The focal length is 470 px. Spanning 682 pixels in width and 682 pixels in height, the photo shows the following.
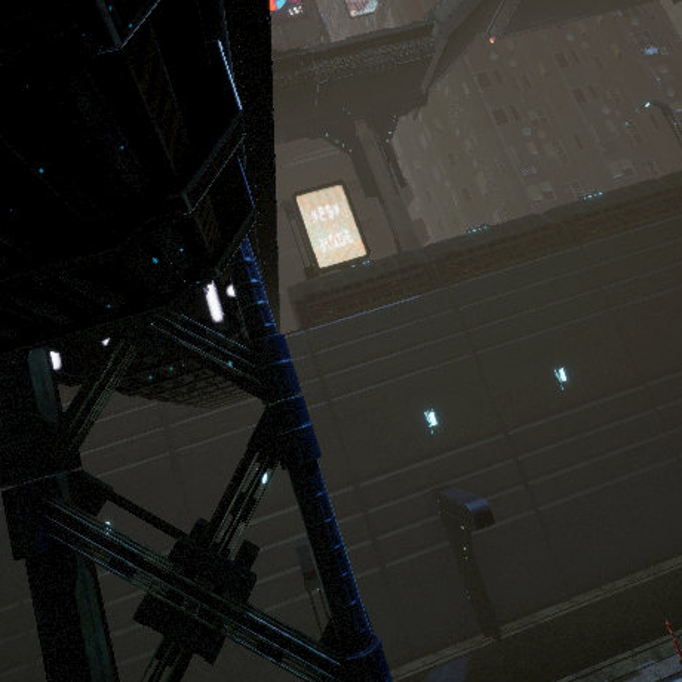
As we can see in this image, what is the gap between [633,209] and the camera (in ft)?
70.7

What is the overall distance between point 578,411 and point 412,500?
728 centimetres

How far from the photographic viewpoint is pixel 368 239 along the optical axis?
30655 millimetres

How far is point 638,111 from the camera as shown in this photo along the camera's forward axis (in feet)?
114

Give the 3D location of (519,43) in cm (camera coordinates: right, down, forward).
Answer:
(1324, -2226, 3537)

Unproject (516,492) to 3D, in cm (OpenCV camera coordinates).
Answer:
(634, 549, 1820)

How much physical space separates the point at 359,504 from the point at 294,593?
368 centimetres

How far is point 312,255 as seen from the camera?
67.0 feet

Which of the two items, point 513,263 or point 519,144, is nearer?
point 513,263

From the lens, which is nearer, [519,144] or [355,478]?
[355,478]

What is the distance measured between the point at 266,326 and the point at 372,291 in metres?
14.7

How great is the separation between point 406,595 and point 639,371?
12.5 meters

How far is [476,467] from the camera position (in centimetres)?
1822

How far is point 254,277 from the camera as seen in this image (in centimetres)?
497

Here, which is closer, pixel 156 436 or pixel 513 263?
pixel 156 436

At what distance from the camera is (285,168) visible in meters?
30.8

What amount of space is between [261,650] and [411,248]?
1998 cm

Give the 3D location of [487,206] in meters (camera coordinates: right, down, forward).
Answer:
(10.70, -10.02, 35.56)

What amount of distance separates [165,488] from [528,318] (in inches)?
601

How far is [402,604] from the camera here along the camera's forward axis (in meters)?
17.3

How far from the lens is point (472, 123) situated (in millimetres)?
33858

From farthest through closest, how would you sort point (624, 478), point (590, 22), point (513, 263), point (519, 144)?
1. point (590, 22)
2. point (519, 144)
3. point (513, 263)
4. point (624, 478)

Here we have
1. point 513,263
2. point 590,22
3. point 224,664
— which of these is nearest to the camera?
point 224,664
